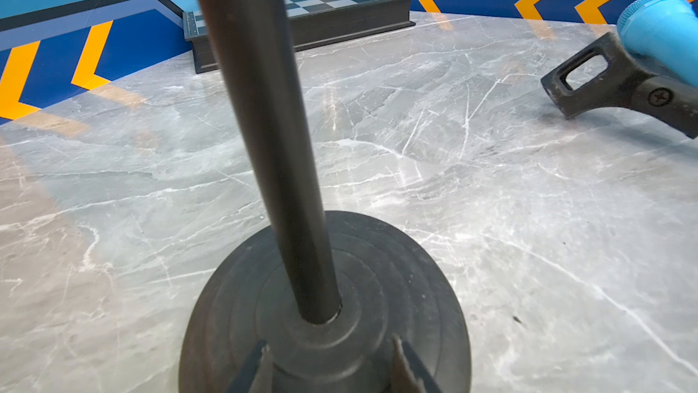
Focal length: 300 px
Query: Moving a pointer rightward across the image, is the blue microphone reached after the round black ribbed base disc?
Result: Yes
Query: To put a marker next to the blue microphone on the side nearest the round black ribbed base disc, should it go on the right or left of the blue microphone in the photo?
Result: Left
